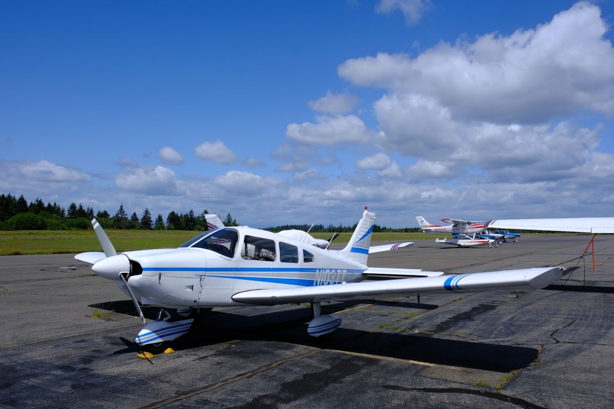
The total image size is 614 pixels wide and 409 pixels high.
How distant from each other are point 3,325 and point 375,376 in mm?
7557

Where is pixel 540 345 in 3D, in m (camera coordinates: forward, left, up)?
(6.95, -3.85, -2.33)

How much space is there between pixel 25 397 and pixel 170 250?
2905 millimetres

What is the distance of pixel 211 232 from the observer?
295 inches

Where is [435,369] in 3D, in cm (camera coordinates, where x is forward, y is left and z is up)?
(572, -175, -225)

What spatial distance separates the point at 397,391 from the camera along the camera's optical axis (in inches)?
193

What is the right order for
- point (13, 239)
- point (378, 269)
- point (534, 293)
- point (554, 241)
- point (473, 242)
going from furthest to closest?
point (554, 241) > point (13, 239) > point (473, 242) > point (534, 293) > point (378, 269)

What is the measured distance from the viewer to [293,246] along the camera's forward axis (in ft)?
27.1

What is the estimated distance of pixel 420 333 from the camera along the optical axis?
26.0 ft

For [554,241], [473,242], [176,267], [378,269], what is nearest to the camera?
[176,267]

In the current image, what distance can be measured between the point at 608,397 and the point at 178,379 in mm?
5024

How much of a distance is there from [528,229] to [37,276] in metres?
18.4

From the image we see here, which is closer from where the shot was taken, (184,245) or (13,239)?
(184,245)

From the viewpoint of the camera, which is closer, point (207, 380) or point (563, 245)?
point (207, 380)

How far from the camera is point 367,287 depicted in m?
6.24

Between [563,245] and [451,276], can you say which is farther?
[563,245]

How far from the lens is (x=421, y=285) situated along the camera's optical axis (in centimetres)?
580

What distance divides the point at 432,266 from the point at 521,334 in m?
15.2

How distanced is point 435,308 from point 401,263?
13857 millimetres

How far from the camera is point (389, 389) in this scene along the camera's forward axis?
496 cm

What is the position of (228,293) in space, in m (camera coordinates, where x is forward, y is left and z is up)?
(7.12, 1.33, -1.51)

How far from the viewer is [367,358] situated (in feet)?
20.7

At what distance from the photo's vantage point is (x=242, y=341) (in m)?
7.38
